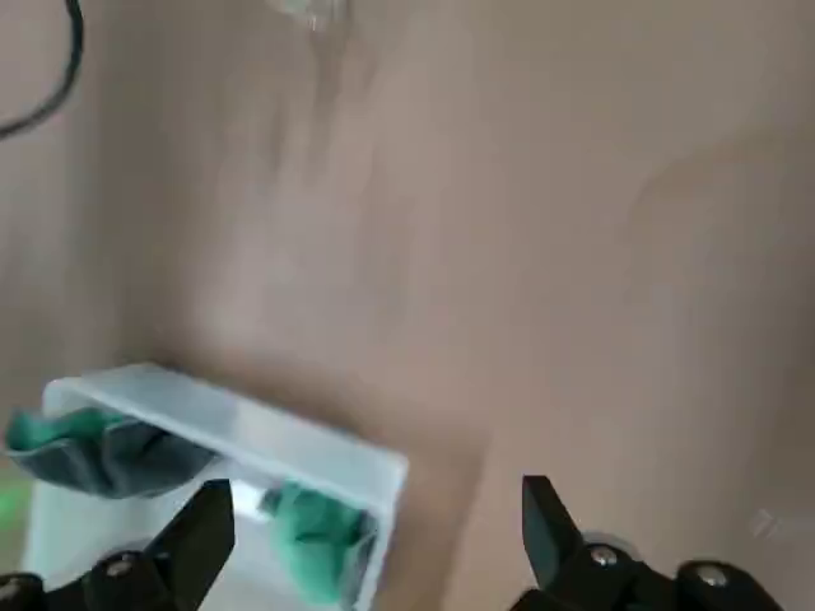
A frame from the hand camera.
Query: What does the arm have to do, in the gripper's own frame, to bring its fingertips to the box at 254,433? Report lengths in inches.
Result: left 5.3 in; down 3.7 in; forward 11.2 in
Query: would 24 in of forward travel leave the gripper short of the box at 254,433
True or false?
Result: false
